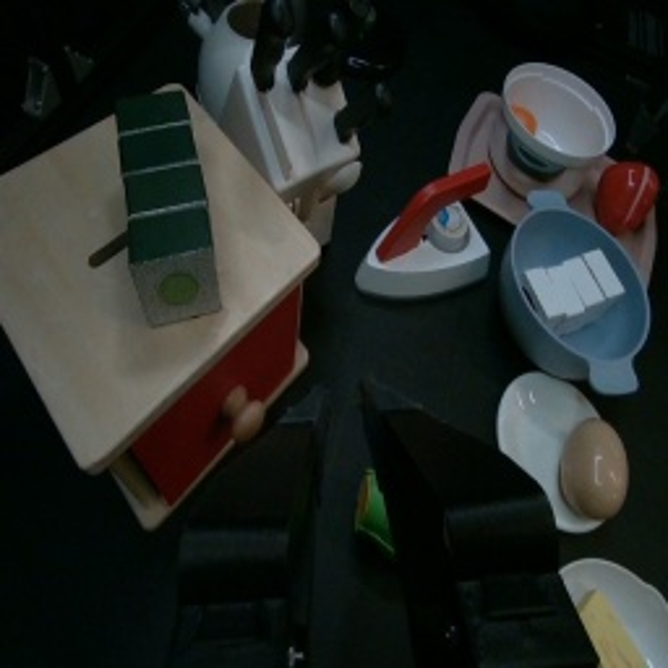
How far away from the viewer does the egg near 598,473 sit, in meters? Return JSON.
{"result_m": 0.301}
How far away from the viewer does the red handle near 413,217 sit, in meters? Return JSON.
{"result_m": 0.344}
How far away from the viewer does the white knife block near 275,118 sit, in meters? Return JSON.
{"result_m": 0.269}
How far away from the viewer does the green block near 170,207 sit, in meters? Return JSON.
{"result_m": 0.194}
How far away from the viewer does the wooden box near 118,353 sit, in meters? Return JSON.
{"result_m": 0.204}
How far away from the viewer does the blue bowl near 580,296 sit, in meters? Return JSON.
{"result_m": 0.360}
